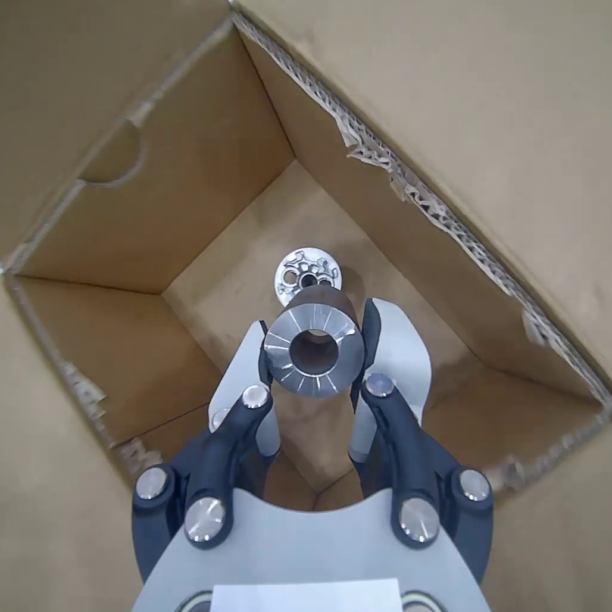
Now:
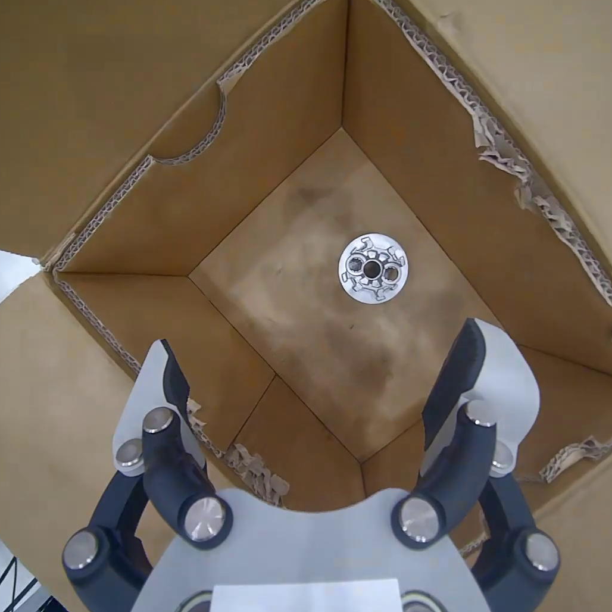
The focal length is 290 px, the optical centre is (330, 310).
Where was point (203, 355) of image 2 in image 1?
[142, 361]
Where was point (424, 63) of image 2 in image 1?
[291, 79]
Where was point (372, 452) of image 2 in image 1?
[329, 482]
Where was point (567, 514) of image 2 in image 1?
hidden
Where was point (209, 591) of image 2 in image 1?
on the gripper
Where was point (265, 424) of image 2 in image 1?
[191, 433]
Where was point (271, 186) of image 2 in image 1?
[230, 211]
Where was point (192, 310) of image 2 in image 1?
[150, 323]
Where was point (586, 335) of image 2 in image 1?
[514, 339]
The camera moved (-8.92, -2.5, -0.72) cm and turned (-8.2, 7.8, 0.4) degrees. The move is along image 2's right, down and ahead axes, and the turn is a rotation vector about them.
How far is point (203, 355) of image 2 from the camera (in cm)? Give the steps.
Same point in image 1: (142, 361)
Lens distortion: small
Without the rotation = (142, 361) rotated by (8.2, -7.8, -0.4) degrees = (84, 324)
Parallax in x = 84 - 203 = -119 px
Pixels from centre = 84 - 330 = -246 px
Depth = (focal length · move right - pixels from centre · move ahead) / parallax = (290 · (-8.92) - (-246) · (-0.72)) / (-119) = (-2586.8 - 177.12) / (-119) = -2763.92 / (-119) = 23.2 cm
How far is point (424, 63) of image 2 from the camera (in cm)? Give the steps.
Same point in image 1: (291, 79)
Lens distortion: too large to triangulate
Depth by eye ≈ 13.6 cm
